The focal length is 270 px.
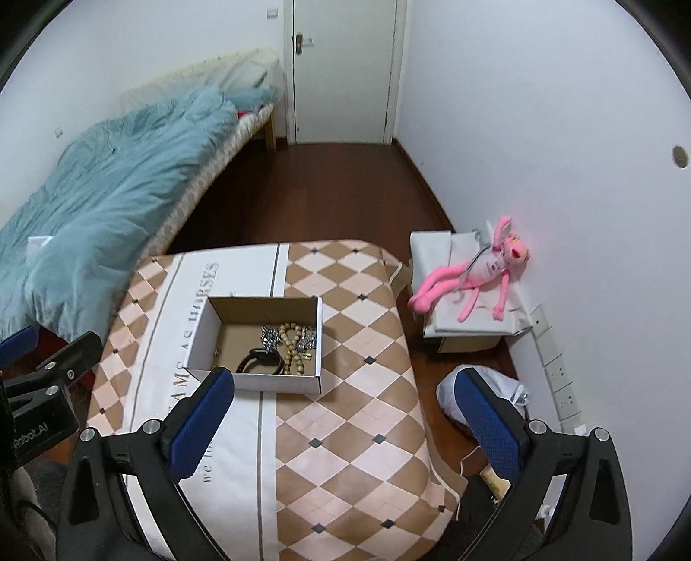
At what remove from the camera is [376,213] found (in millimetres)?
1418

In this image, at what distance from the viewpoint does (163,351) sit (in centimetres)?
37.8

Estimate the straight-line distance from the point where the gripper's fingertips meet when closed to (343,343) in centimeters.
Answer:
28.5

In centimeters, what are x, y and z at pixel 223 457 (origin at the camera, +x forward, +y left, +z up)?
(28.6, 16.3, -22.4)

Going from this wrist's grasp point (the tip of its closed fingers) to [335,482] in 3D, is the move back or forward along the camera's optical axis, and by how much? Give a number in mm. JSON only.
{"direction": "forward", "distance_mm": 148}

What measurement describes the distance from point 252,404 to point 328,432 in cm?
11.4

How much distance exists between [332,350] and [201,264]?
1.111 ft

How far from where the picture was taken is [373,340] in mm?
414

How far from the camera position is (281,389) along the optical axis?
13.34 inches

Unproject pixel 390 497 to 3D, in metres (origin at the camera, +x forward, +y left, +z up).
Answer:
(0.256, -0.059, -0.254)

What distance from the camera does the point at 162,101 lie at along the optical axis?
1161mm

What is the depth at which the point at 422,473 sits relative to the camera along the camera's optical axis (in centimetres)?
27.8

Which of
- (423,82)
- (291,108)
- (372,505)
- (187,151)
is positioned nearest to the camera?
(372,505)

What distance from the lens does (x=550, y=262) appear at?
1.934 feet

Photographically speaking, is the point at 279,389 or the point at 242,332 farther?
the point at 242,332

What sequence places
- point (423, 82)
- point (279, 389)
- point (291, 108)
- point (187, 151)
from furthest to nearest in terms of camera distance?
point (291, 108) > point (423, 82) > point (187, 151) > point (279, 389)

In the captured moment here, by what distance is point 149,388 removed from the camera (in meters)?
0.333

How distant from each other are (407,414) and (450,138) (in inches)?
52.11

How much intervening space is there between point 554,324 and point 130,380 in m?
1.002

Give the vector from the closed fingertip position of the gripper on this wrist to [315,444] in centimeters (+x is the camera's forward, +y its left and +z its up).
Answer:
(18.1, 3.8, -16.4)

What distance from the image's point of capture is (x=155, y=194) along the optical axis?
1.814 feet

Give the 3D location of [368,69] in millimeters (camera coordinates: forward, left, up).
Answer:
(1582, -206, 1811)

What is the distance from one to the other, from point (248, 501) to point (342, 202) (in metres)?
1.468

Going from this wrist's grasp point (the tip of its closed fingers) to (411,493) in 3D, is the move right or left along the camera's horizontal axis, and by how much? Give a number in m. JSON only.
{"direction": "right", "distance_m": 0.084}

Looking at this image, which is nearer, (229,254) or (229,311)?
(229,311)

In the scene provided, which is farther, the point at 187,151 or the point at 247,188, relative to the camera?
the point at 247,188

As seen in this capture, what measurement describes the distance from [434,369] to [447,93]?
1339mm
